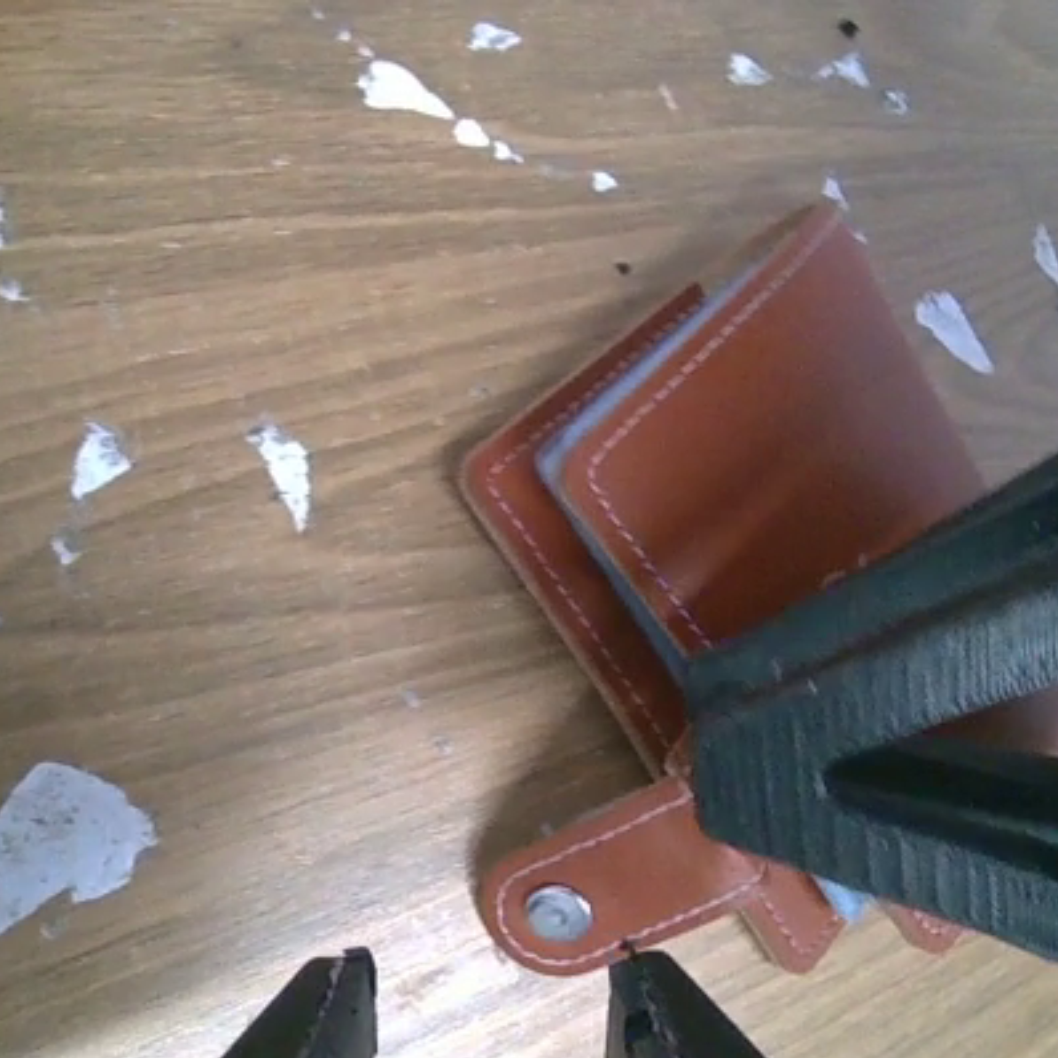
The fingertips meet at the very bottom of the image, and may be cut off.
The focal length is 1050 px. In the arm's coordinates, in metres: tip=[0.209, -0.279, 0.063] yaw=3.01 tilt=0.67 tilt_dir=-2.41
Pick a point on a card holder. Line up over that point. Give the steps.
Card holder: at (761, 439)
Spot straight below the gripper: (311, 917)
Error right in the image ≈ 0.063 m
Error up in the image ≈ 0.068 m
Image right, in the arm's axes = (cos(yaw), sin(yaw)) = (cos(3.01), sin(3.01)) = (-0.991, 0.131)
Image up, in the arm's axes = (-sin(yaw), cos(yaw)) = (-0.131, -0.991)
Move = error right × image right + error up × image up = 0.063 × (-0.991, 0.131) + 0.068 × (-0.131, -0.991) = (-0.071, -0.059) m
Target = tip + move = (0.209, -0.279) + (-0.071, -0.059) = (0.138, -0.338) m
Distance to move = √((-0.071)² + (-0.059)²) = 0.092 m
Already lined up (within 0.02 m)? 0.092 ≥ 0.02, so no
